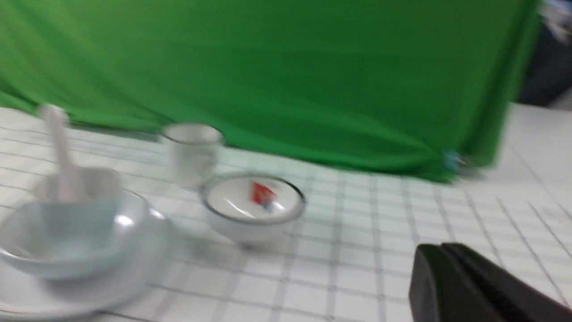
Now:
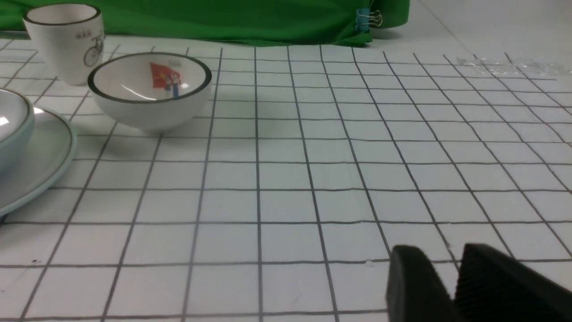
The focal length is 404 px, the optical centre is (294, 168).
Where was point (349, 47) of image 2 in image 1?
[431, 181]
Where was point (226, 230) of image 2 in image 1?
out of view
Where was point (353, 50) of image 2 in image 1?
[434, 185]
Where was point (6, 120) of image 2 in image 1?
[130, 221]
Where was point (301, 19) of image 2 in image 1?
[387, 151]
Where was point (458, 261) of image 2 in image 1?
out of view
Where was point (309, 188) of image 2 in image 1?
out of view
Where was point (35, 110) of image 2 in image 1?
[151, 210]
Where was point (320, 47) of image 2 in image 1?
[401, 178]
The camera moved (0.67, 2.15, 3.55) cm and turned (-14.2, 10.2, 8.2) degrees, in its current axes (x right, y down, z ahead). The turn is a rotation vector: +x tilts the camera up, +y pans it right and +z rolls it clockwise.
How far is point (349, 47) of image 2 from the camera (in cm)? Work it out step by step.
In image 1: (431, 181)
Lens distortion: small
Without the rotation = (431, 181) rotated by (14.2, -10.2, -8.2) degrees = (350, 67)
Disparity in y = 67 - 47 = 20 px
Pixels from centre = 67 - 168 = -101 px
Depth = (focal length * move down - pixels from centre * move ahead) / disparity = (404 * 2.15 - (-101) * 3.55) / 20 = (868.6 - (-358.55)) / 20 = 1227.15 / 20 = 61.4 cm
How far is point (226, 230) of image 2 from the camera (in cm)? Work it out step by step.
In image 1: out of view, so can't triangulate
Depth ≈ 30.9 cm
